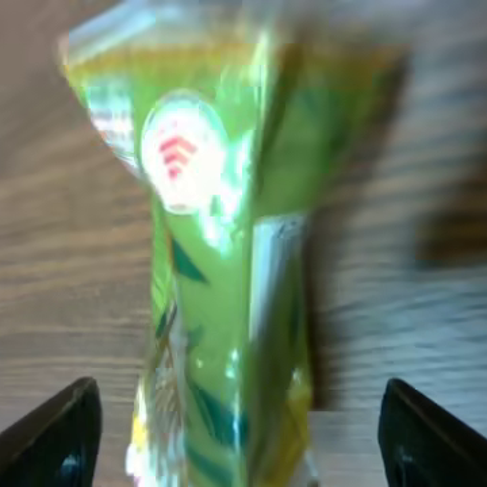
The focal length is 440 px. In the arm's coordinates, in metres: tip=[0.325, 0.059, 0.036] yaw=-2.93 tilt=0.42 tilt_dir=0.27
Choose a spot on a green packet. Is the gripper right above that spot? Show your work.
Green packet: pixel (214, 271)
Going straight down, the gripper lands at: (250, 380)
Error right in the image ≈ -0.009 m
Error up in the image ≈ 0.025 m
Image right, in the arm's axes = (cos(yaw), sin(yaw)) = (cos(-2.93), sin(-2.93)) = (-0.978, -0.210)
Image up, in the arm's axes = (-sin(yaw), cos(yaw)) = (0.210, -0.978)
Move = error right * image right + error up * image up = -0.009 * (-0.978, -0.210) + 0.025 * (0.210, -0.978) = (0.014, -0.023) m
Target = tip + move = (0.325, 0.059) + (0.014, -0.023) = (0.339, 0.036) m
Length of the move = sqrt(0.014^2 + (-0.023)^2) = 0.027 m
Lined up (within 0.02 m)? 0.027 >= 0.02, so no
